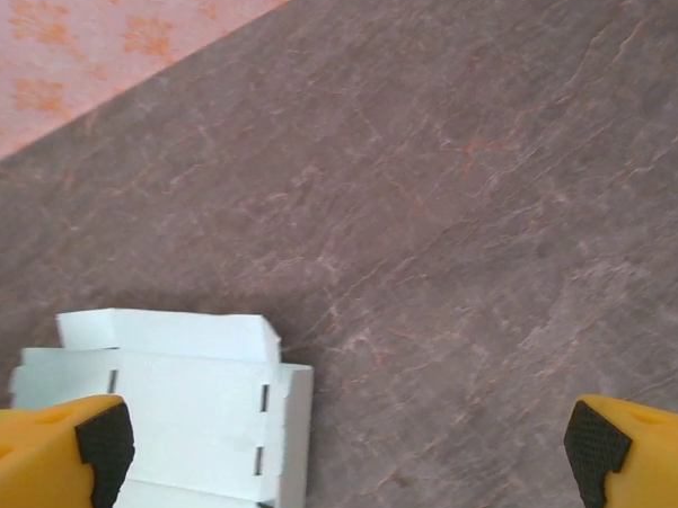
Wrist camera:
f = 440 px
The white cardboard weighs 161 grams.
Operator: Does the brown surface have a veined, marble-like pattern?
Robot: Yes, the brown surface has a veined, marble-like pattern.
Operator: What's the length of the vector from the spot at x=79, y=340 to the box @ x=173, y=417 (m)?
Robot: 0.111 metres.
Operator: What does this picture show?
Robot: It shows a white cardboard box, opened out, on a brown marble-patterned surface between the yellow fingers of a gripper.
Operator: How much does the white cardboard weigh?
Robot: The white cardboard weighs 161 grams.
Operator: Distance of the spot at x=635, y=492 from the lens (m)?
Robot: 0.072 metres.
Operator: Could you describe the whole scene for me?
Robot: An unfolded white cardboard box lies on a brown-grey, marble-patterned surface, near the lower left. A pink area with orange floral patterns fills the upper left corner. Two yellow gripper fingers with dark textured pads reach in from the left and right edges.
